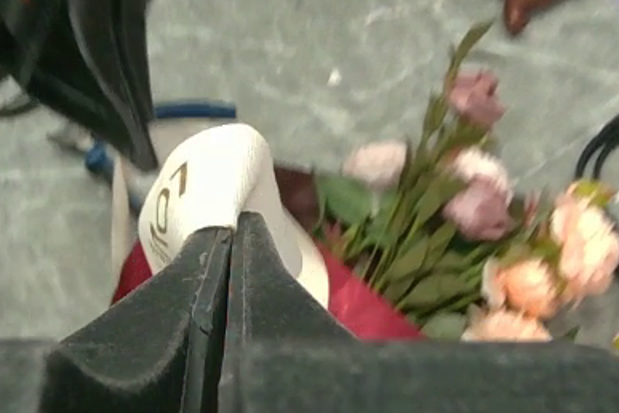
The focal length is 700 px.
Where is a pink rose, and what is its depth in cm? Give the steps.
Location: (579, 223)
Endpoints: (579, 199), (597, 294)
Apparent span = sqrt((597 - 579)**2 + (294 - 199)**2) = 97 px
True span ~ 6.1 cm
Distance = focal length * true span / apparent span = 700 * 6.1 / 97 = 44.0 cm
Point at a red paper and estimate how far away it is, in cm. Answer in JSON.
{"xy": [359, 308], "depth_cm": 43.5}
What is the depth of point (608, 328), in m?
0.51
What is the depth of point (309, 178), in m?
0.55
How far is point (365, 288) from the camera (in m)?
0.44
